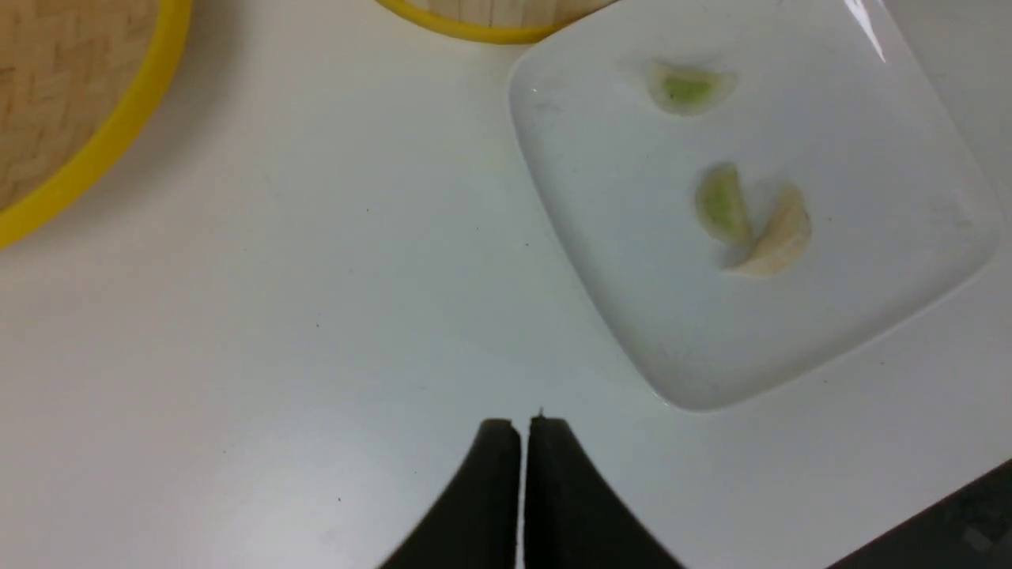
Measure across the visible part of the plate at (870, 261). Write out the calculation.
True size ≈ 23.8 cm
Edge pixels: (572, 263), (922, 73)
Size in pixels = √((922 - 572)² + (263 - 73)²) = 398 px
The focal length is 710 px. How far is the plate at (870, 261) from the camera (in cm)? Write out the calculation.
Depth = focal length · true size / size in pixels = 710 · 23.8 / 398 = 42.5 cm
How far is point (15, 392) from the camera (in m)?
0.380
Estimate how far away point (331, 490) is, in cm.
38.5
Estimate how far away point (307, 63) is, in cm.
41.5
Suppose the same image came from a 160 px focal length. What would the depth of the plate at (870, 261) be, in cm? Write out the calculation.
Depth = focal length · true size / size in pixels = 160 · 23.8 / 398 = 9.6 cm
